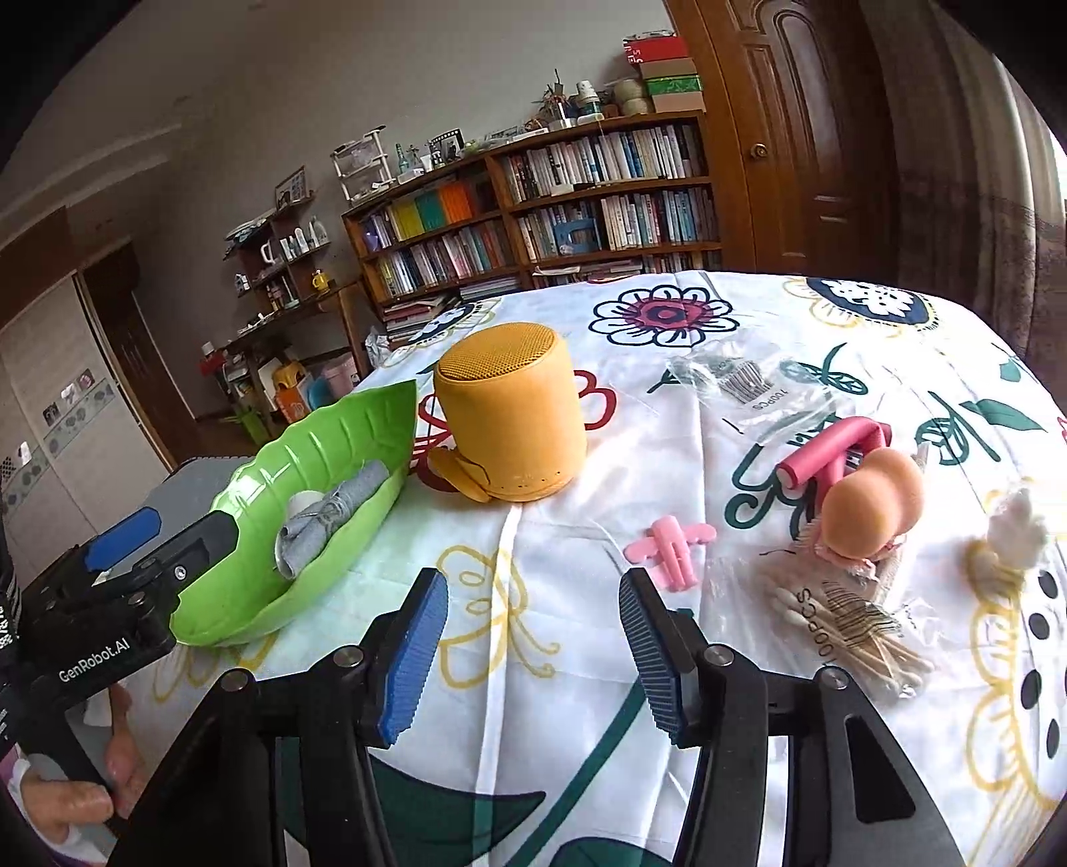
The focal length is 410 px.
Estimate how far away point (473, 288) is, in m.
1.671
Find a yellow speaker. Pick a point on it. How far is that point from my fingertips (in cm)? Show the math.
Where the fingertips would meet: pixel (540, 583), depth ≈ 12.9 cm
Yellow speaker: pixel (507, 414), depth ≈ 18.6 cm
Forward = object depth - fingertip depth = 18.6 - 12.9 = 5.7 cm
Right of the fingertips ≈ -1.4 cm
Down from the fingertips ≈ -6.2 cm
Total distance = sqrt(forward^2 + right^2 + down^2) = sqrt(5.7^2 + (-1.4)^2 + (-6.2)^2) = 8.5 cm
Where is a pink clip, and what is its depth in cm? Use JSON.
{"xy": [671, 544], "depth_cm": 18.0}
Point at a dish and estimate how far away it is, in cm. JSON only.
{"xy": [321, 441], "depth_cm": 31.5}
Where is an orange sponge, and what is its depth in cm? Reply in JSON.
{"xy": [867, 507], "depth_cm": 11.6}
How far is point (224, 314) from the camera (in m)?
2.393
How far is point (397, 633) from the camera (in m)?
0.085
